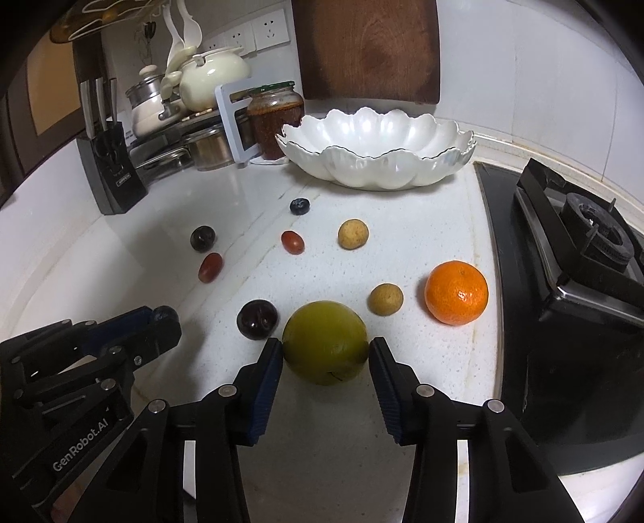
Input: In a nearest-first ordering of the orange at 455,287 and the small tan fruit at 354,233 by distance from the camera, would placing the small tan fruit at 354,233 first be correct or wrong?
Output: wrong
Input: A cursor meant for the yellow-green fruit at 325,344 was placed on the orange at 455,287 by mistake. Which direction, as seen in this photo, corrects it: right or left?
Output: left
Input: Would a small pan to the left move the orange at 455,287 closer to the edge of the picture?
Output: yes
